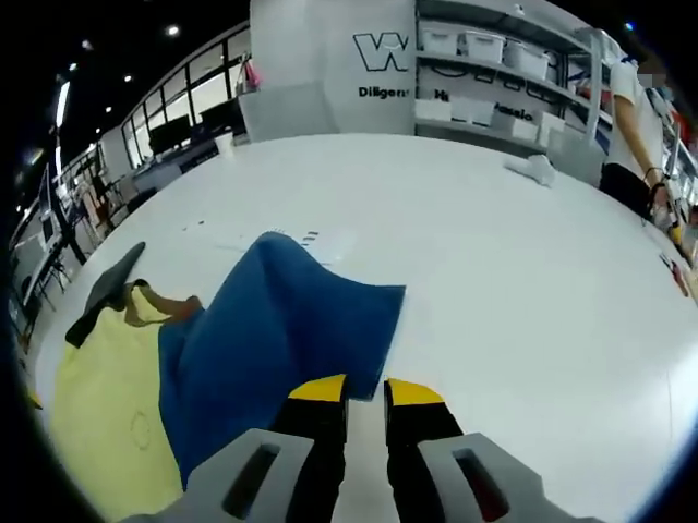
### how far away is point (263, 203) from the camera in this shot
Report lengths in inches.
12.1in

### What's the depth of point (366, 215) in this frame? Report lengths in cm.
26.3cm

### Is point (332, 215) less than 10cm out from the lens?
no

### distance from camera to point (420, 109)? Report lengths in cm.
133.1cm

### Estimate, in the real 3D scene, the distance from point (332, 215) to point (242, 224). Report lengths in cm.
11.9cm

